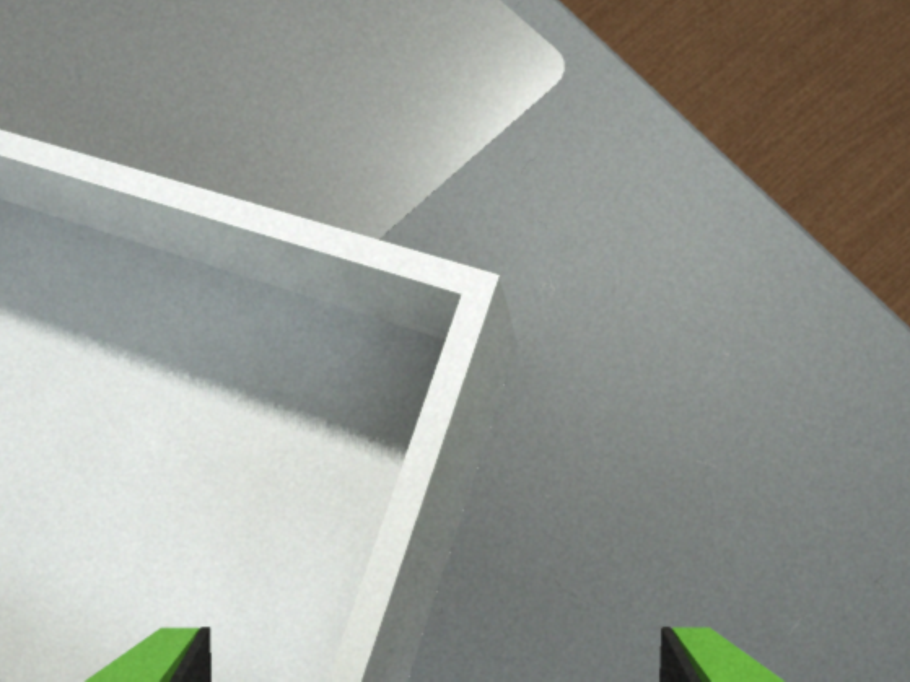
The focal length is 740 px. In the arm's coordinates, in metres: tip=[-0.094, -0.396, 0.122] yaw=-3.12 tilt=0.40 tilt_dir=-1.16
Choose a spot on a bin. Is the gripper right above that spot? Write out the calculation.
Bin: at (186, 422)
Going straight down, the gripper lands at: (471, 608)
Offset right in the image ≈ -0.078 m
Offset up in the image ≈ 0.046 m
Image right, in the arm's axes = (cos(yaw), sin(yaw)) = (cos(-3.12), sin(-3.12)) = (-1.000, -0.022)
Image up, in the arm's axes = (-sin(yaw), cos(yaw)) = (0.022, -1.000)
Move = offset right * image right + offset up * image up = -0.078 * (-1.000, -0.022) + 0.046 * (0.022, -1.000) = (0.079, -0.044) m
Target = tip + move = (-0.094, -0.396) + (0.079, -0.044) = (-0.015, -0.440) m
Length of the move = sqrt(0.079^2 + (-0.044)^2) = 0.090 m
Lined up (within 0.02 m)? 0.090 >= 0.02, so no
